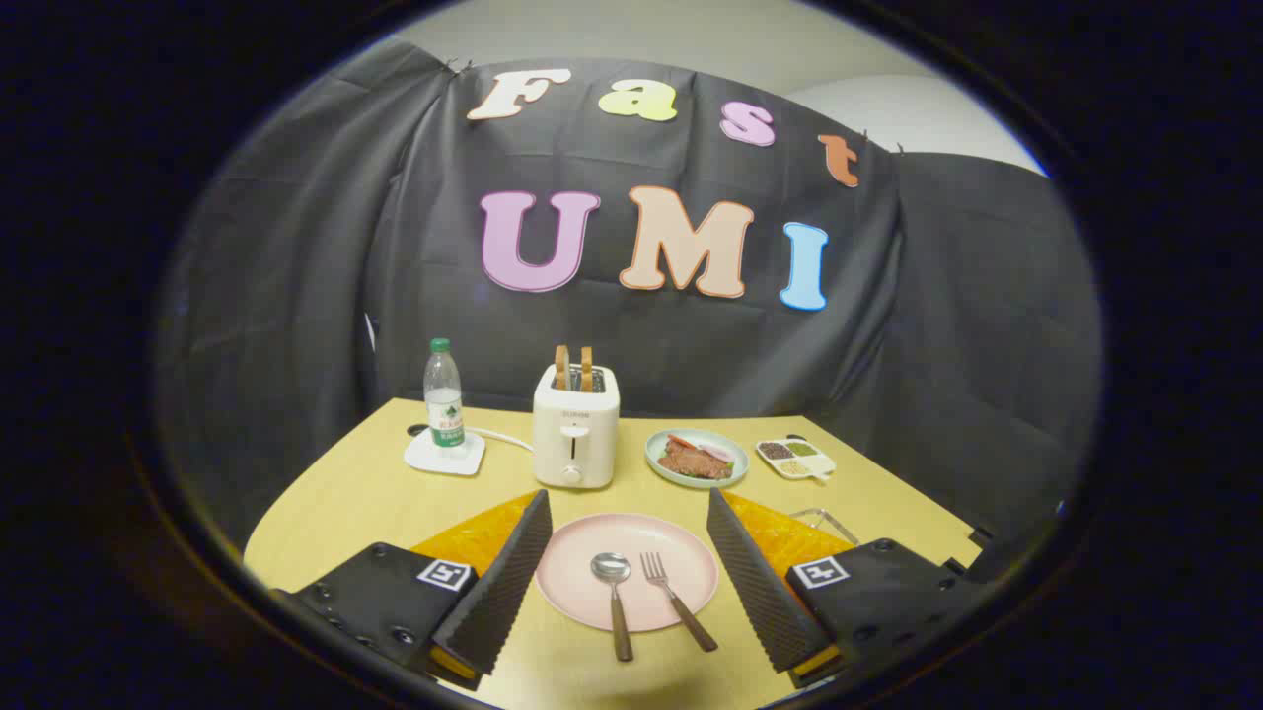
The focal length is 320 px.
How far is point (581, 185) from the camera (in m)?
0.719
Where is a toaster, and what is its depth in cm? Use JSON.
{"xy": [572, 412], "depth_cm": 41.3}
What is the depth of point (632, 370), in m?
0.883
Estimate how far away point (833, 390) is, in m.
0.987
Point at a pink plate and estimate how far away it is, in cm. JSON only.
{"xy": [625, 533], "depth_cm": 35.9}
